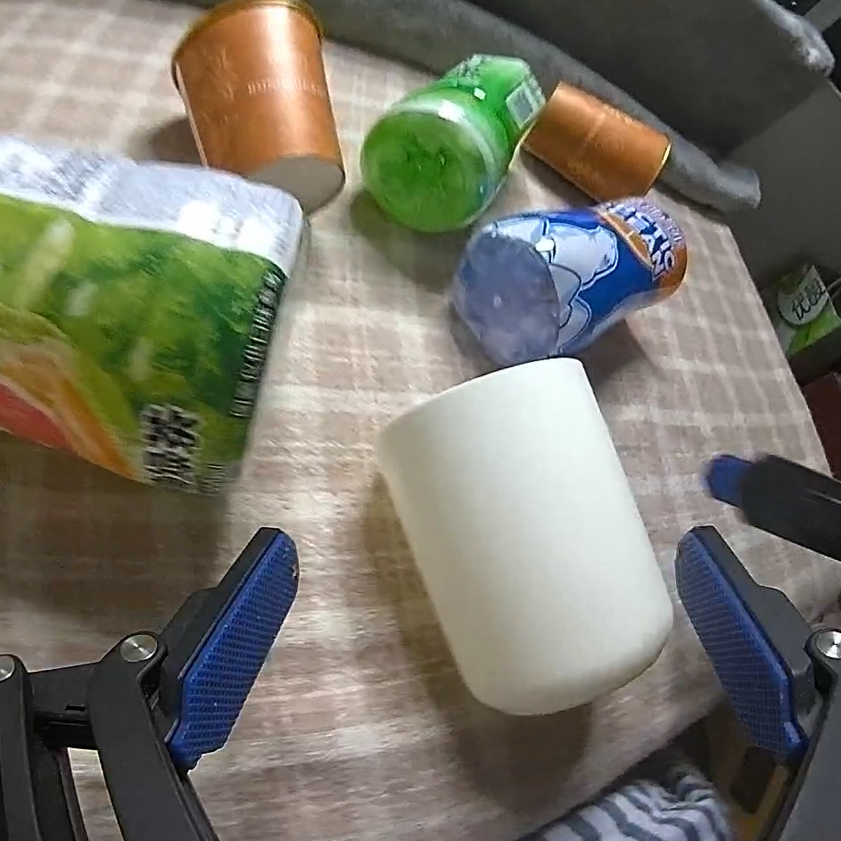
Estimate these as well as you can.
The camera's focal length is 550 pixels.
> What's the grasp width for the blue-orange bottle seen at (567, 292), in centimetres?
6.0 centimetres, roughly.
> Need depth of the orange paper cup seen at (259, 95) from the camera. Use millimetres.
Somewhere near 170 millimetres.
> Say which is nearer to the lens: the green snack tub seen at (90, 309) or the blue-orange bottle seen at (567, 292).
The green snack tub, by the look of it.
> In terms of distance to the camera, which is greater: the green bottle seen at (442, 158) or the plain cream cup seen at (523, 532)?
Looks like the green bottle.
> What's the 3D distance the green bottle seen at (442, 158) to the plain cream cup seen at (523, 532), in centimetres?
It comes to 16.3 centimetres.
